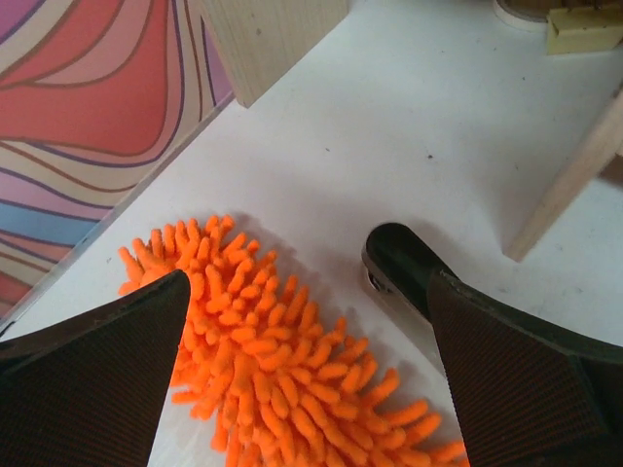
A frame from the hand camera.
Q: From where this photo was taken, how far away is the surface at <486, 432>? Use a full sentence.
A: The camera sees the surface at <486, 432> at a depth of 99 mm.
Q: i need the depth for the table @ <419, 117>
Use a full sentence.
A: The distance from the camera to the table @ <419, 117> is 308 mm.
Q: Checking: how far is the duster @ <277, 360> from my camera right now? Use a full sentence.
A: Seen from the camera, the duster @ <277, 360> lies at a depth of 199 mm.
